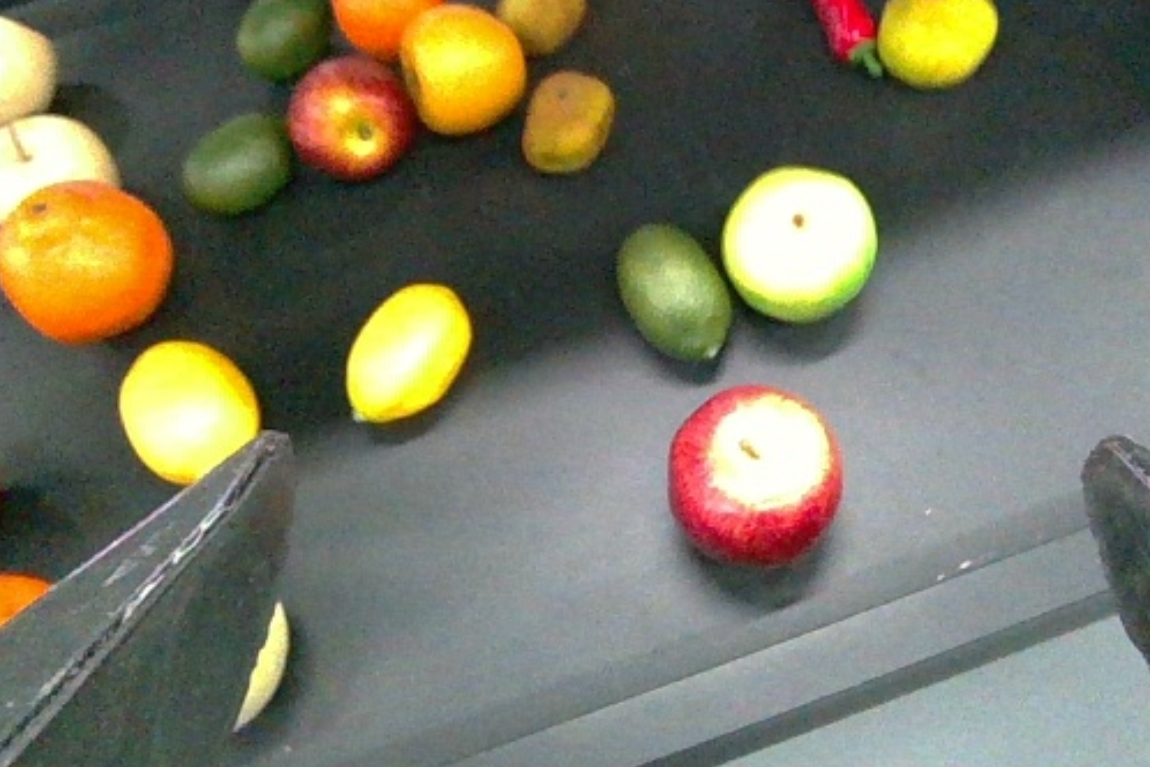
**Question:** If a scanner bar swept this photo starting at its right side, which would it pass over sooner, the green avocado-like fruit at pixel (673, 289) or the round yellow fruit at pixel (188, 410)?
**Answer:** the green avocado-like fruit

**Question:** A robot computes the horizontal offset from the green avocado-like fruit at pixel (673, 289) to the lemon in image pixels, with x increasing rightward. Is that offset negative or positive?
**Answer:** negative

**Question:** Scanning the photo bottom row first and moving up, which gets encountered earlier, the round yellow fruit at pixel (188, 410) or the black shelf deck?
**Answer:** the round yellow fruit

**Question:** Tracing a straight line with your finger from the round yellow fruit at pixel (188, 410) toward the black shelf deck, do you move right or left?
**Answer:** right

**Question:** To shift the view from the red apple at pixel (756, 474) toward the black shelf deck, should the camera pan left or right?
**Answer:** right

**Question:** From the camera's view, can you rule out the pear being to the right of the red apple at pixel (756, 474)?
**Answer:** no

